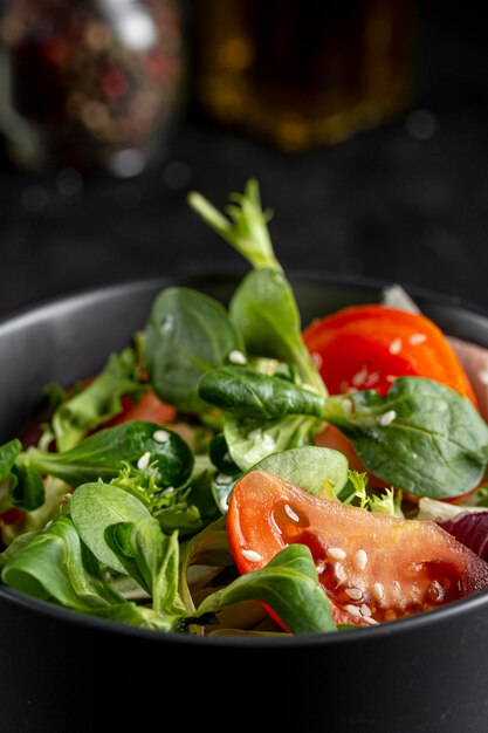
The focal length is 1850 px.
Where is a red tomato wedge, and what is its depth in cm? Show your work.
Location: (378, 358)
Edges: (322, 372), (448, 342)
Apparent span = sqrt((448 - 322)**2 + (372 - 342)**2) = 130 px
Actual span ~ 3.6 cm
Depth = focal length * actual span / apparent span = 1850 * 3.6 / 130 = 51.2 cm
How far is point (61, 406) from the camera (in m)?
0.527
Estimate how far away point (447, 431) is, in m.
0.480
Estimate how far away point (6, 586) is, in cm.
42.0
